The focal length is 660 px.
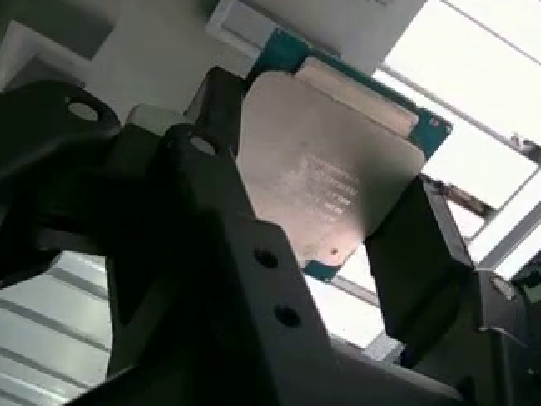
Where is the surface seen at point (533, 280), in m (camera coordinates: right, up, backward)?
(0.549, -0.161, -1.371)

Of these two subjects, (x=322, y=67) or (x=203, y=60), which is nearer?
(x=322, y=67)

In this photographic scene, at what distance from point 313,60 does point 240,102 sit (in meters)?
0.02

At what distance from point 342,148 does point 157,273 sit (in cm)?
6.0

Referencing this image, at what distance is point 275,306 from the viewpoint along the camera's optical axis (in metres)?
0.08

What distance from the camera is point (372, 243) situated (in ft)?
0.51

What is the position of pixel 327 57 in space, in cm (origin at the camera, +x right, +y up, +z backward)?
(1.2, 3.0, -13.5)

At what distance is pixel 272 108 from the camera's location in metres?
0.14

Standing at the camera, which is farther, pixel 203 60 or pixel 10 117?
pixel 203 60

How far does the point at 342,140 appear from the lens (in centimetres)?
14.1

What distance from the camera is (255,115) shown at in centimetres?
13.7

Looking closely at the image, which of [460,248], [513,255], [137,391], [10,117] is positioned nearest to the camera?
[137,391]

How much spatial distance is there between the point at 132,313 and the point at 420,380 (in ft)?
0.14

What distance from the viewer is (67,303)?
1.271ft

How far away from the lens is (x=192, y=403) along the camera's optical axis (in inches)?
2.85

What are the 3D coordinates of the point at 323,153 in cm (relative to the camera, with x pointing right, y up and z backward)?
(1.2, 1.1, -14.3)

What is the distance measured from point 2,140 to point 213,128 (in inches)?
1.52

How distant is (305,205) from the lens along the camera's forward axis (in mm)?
150

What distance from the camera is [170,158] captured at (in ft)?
0.34

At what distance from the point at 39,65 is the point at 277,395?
0.25 meters

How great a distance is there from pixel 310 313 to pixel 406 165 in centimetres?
7.2

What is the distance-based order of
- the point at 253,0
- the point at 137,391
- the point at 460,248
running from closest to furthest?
1. the point at 137,391
2. the point at 460,248
3. the point at 253,0
